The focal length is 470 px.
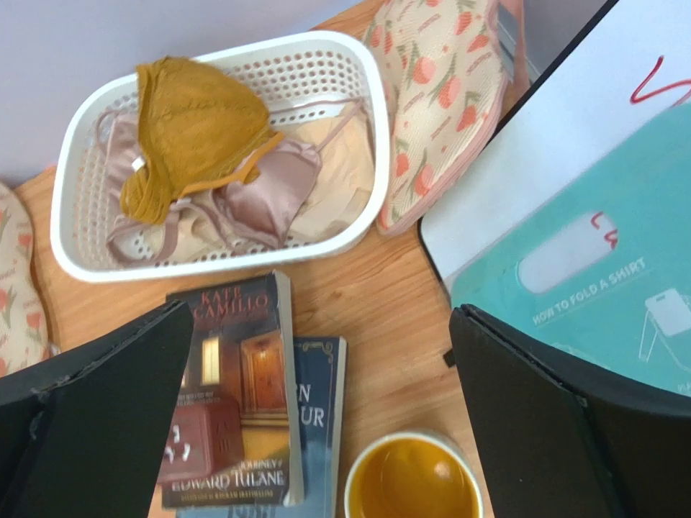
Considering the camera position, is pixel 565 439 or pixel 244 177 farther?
pixel 244 177

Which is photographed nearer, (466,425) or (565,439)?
(565,439)

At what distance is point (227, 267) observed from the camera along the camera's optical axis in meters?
0.410

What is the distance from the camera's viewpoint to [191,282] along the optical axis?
0.499m

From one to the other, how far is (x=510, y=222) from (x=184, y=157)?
1.052ft

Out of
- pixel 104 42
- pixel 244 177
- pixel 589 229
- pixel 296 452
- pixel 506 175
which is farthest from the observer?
pixel 104 42

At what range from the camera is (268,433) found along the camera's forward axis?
393 mm

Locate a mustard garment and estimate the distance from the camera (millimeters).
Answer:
(191, 129), 460 millimeters

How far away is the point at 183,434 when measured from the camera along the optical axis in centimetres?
35.2

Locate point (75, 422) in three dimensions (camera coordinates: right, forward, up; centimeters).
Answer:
(-4.7, 7.8, -2.9)

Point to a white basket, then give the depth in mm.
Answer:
(71, 232), 474 mm

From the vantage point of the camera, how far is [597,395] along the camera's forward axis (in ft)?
0.240

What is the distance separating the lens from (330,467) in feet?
1.268

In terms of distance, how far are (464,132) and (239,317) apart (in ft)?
0.834

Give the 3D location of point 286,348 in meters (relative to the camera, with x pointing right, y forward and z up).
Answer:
(-0.053, 0.413, -0.080)

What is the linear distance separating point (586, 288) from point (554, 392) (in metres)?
0.260

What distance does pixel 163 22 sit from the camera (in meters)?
0.512

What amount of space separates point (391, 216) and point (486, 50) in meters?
0.147

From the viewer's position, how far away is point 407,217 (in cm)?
38.0
